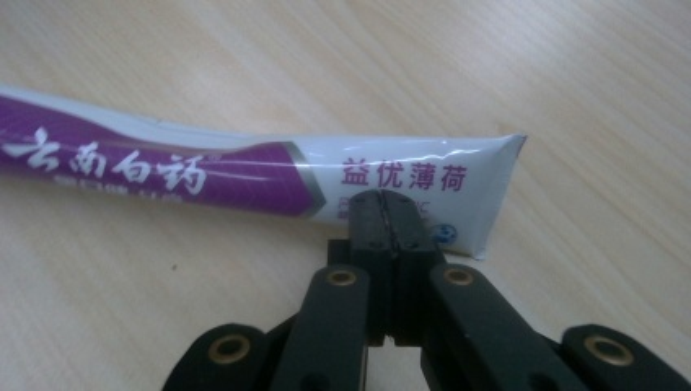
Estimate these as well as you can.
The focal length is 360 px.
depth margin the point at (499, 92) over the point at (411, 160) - 6.6cm
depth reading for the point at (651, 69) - 18.0cm
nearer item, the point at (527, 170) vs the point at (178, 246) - The point at (178, 246)
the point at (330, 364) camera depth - 4.8cm
